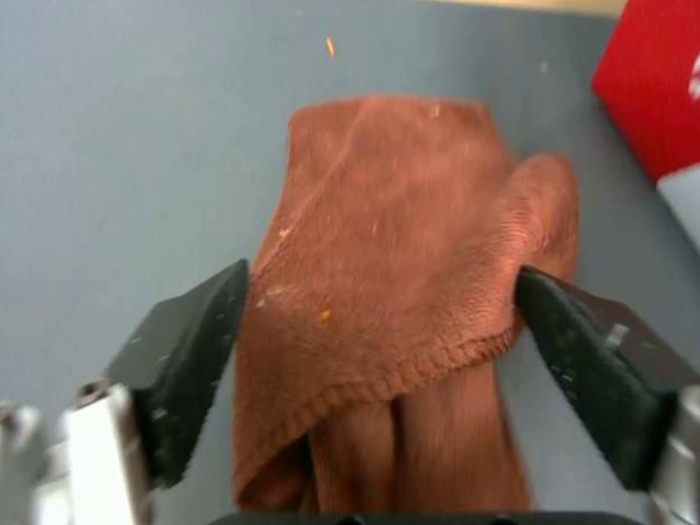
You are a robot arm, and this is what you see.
How much distance separates the camera from point column 237, row 172, in cm? Round it. -> 25
Next: the rust-brown towel at column 394, row 241 or point column 461, row 409, which is closer to the camera? -> point column 461, row 409
Depth of point column 627, row 78 from the viewer, in cm? Round it. -> 22
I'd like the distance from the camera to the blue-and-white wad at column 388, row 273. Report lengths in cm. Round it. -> not found
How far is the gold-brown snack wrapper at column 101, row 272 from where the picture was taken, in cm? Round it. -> not in this picture
